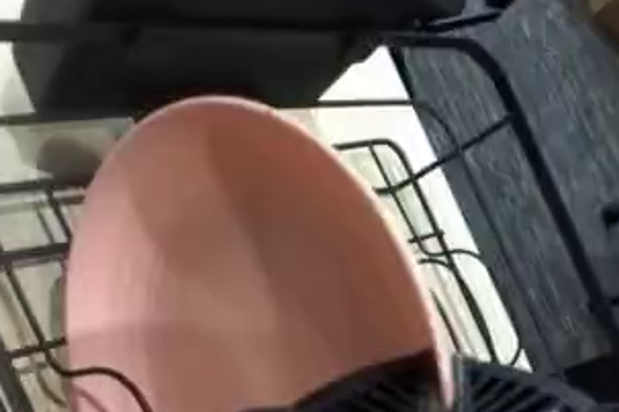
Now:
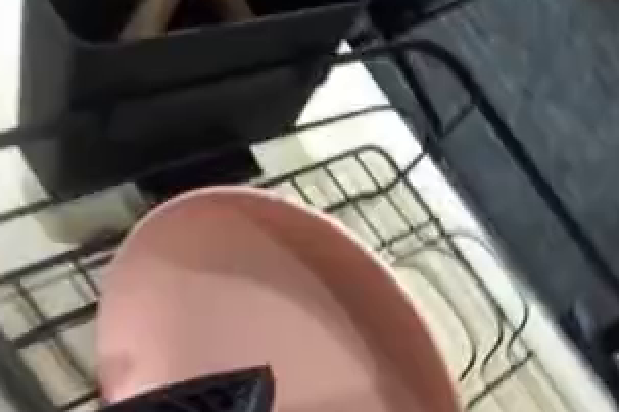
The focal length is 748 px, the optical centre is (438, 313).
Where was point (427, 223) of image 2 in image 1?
[431, 235]
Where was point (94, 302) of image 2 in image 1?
[62, 241]
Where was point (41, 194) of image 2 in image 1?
[28, 108]
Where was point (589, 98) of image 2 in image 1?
[569, 148]
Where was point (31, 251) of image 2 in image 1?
[0, 171]
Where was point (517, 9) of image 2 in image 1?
[517, 44]
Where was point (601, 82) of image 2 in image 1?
[584, 135]
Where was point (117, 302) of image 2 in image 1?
[100, 248]
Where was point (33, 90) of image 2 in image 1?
out of view
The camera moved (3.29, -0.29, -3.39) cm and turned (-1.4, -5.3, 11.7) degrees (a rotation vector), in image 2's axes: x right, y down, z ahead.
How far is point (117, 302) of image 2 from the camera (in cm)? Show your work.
In image 1: (100, 248)
Lens distortion: small
Without the rotation = (100, 248) rotated by (1.4, 5.3, -11.7) degrees = (172, 293)
Shift in x = 172 - 117 = 55 px
Pixels from centre = 172 - 438 = -266 px
Depth = (focal length · move right - pixels from centre · move ahead) / shift = (748 · 3.29 - (-266) · (-3.39)) / 55 = (2460.92 - 901.74) / 55 = 1559.18 / 55 = 28.3 cm
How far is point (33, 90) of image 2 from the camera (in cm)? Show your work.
In image 1: out of view, so can't triangulate
Depth by eye ≈ 30.3 cm
